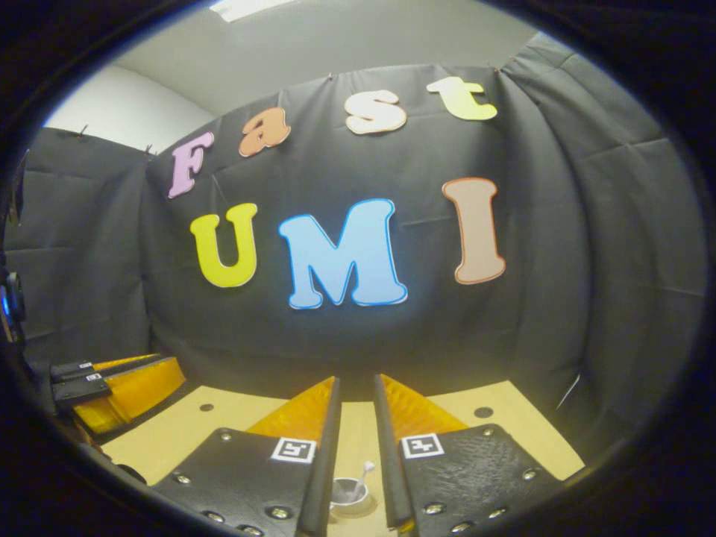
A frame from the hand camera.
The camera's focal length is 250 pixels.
Question: Quick one: depth of the wooden table seen at <224, 418>?
Answer: 51.1 cm

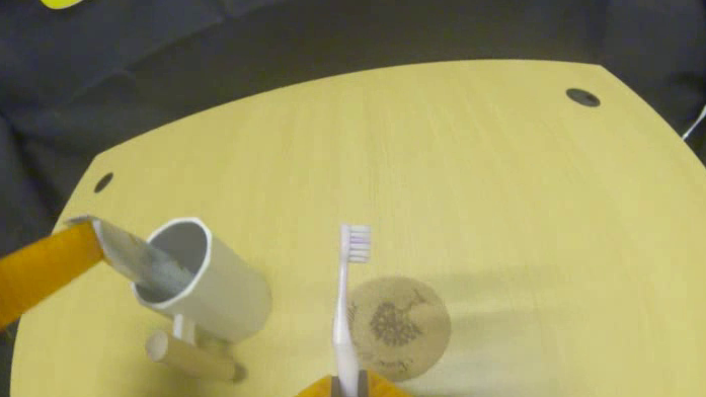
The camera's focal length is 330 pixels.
Question: Quick one: depth of point <524, 374>?
Answer: 18.4 cm

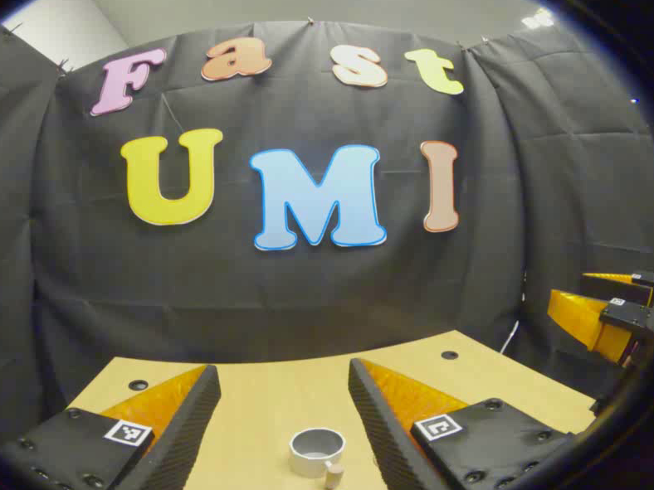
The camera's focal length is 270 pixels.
Question: Quick one: depth of point <415, 404>?
Answer: 8.9 cm

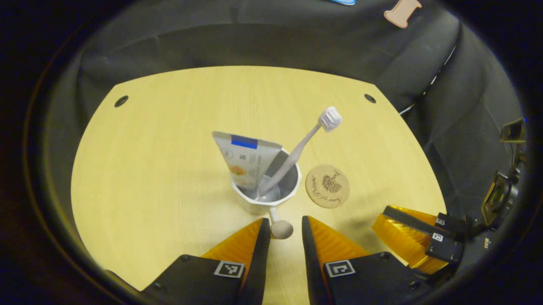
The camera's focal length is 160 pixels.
Question: Quick one: depth of the pale wooden table seen at <165, 179>?
Answer: 23.2 cm

